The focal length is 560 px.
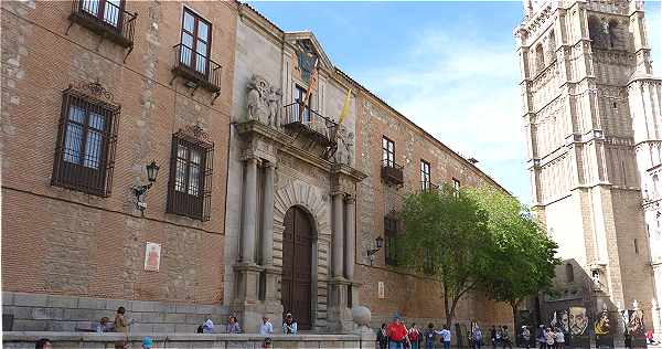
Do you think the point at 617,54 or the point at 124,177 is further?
the point at 617,54

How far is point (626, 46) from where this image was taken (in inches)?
2505

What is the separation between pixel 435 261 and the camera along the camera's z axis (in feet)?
86.5

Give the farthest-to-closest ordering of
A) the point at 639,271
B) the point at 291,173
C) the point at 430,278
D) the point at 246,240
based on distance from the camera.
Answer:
the point at 639,271, the point at 430,278, the point at 291,173, the point at 246,240

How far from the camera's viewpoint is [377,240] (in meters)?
25.1

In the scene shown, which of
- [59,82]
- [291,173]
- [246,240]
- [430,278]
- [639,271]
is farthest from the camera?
[639,271]

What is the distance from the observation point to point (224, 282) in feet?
58.2

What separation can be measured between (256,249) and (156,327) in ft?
15.3

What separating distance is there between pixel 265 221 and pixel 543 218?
167 feet

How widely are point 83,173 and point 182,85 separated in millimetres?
4609

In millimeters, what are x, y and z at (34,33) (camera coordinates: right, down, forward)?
(-7103, -3373, 13414)

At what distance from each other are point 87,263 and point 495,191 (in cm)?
2309

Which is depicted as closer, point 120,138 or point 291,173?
point 120,138

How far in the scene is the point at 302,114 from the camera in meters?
22.7

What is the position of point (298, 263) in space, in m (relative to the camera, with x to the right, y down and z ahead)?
(-1.25, 3.42, 21.53)

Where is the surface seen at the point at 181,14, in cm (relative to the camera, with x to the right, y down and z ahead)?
(-476, -508, 1783)

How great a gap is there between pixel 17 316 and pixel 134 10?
880 centimetres

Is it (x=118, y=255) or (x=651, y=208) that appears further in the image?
(x=651, y=208)

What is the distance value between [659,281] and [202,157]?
50160 mm

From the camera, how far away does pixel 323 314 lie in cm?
2186

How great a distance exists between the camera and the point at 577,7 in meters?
62.3

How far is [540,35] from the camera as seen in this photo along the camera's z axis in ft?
225

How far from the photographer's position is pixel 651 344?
46312mm
